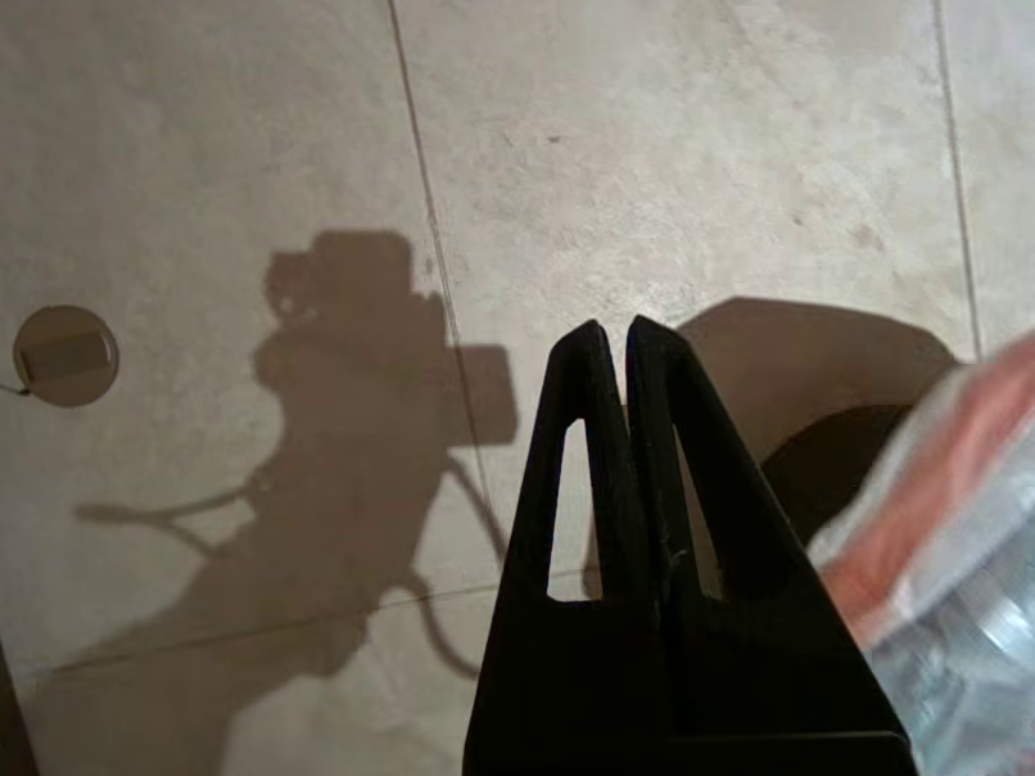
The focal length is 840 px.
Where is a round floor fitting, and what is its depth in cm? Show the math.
Location: (64, 356)
Endpoints: (13, 356), (120, 356)
Size in pixels = 120 - 13 = 107 px
Physical size ≈ 6.1 cm
Distance from the camera = focal length × physical size / size in pixels = 840 × 6.1 / 107 = 47.9 cm
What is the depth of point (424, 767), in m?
0.519
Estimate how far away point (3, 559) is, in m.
0.495
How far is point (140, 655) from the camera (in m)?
0.505
